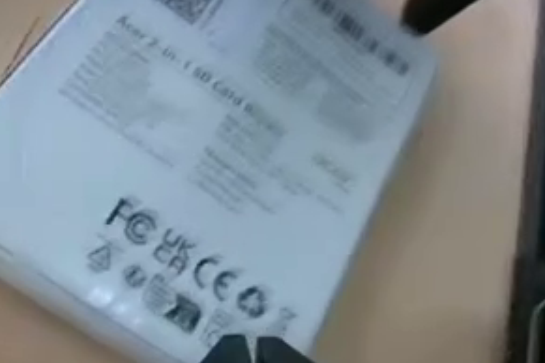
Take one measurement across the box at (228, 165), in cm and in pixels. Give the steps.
Real size: about 8.7 cm
Endpoints: (41, 40), (354, 249)
Apparent size = sqrt((354 - 41)^2 + (249 - 40)^2) = 376 px
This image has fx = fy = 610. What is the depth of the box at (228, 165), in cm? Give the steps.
Depth = focal length * real size / apparent size = 610 * 8.7 / 376 = 14.1 cm
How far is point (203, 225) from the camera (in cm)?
13.4
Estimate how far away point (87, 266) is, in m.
0.12
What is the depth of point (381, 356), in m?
0.16
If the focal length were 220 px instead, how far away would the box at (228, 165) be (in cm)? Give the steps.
Depth = focal length * real size / apparent size = 220 * 8.7 / 376 = 5.1 cm
